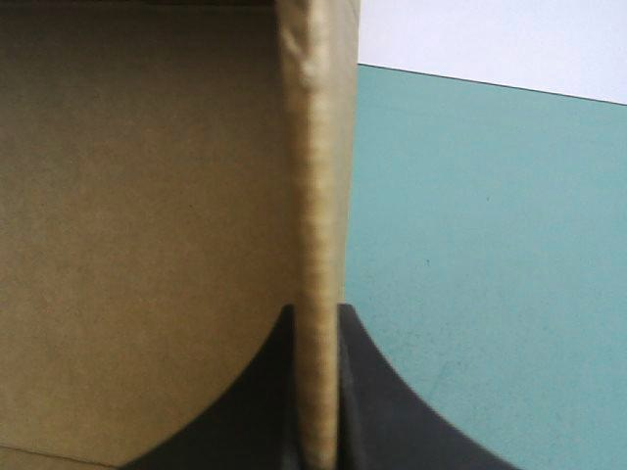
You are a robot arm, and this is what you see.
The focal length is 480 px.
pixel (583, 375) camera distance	388 mm.
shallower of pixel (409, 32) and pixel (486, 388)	Pixel (486, 388).
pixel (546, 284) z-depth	424 mm.
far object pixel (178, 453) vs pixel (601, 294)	Pixel (601, 294).
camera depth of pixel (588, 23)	513 mm.
